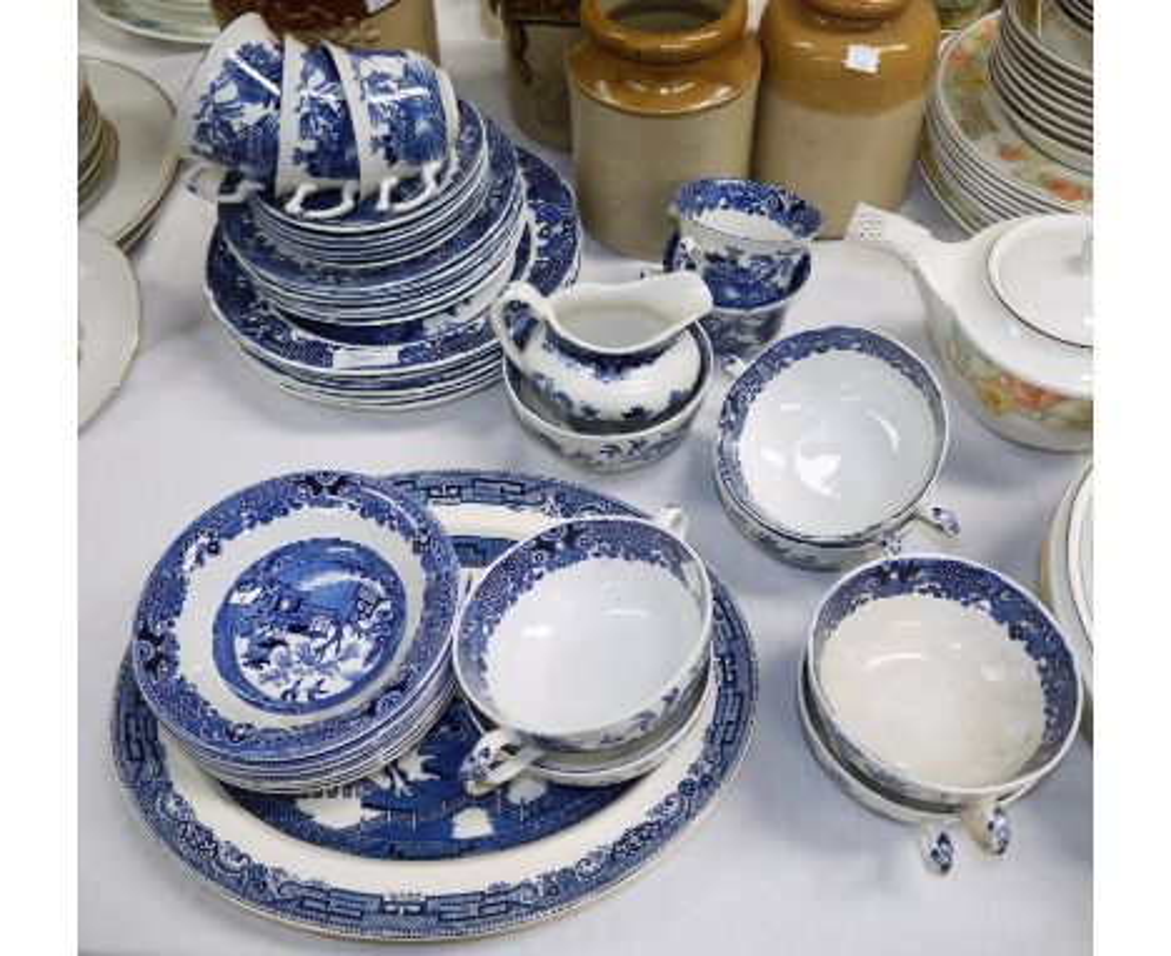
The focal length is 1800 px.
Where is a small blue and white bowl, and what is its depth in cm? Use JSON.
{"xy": [296, 626], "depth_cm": 88.5}
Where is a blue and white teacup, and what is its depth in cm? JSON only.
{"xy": [581, 641], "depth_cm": 87.2}
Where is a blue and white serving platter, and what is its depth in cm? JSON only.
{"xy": [426, 792], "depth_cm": 84.0}
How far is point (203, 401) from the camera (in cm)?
101.0
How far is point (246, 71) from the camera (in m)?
0.897
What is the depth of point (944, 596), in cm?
86.0
